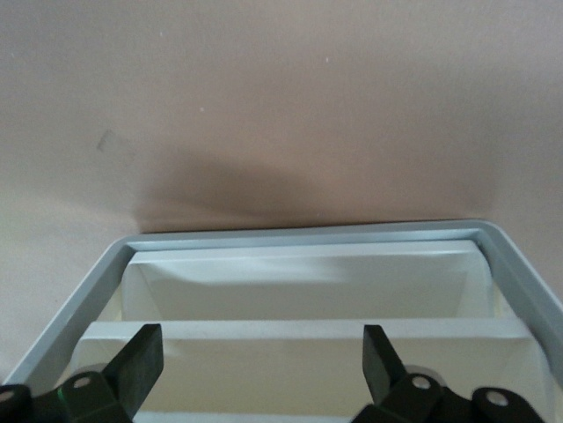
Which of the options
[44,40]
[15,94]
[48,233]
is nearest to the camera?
[44,40]

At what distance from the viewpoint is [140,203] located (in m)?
0.26

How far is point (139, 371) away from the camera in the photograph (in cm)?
12.8

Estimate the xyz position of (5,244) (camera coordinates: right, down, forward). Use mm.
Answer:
(-246, 26, 298)

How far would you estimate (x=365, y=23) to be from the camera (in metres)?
0.18

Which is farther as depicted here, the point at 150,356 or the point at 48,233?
the point at 48,233

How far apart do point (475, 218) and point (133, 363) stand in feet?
0.76

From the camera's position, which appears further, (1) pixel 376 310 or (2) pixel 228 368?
(1) pixel 376 310

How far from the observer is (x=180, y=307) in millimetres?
283

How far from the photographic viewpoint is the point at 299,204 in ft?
0.81

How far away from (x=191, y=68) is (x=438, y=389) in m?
0.20

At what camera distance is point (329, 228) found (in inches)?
9.90

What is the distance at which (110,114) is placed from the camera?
0.722 ft

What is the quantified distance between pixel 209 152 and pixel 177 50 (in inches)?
2.53

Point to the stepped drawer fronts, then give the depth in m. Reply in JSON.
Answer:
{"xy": [299, 331], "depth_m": 0.185}

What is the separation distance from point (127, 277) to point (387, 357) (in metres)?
0.20

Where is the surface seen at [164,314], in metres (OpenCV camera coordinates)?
(-0.102, 0.084, 0.290)

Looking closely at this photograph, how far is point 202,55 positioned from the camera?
0.639ft
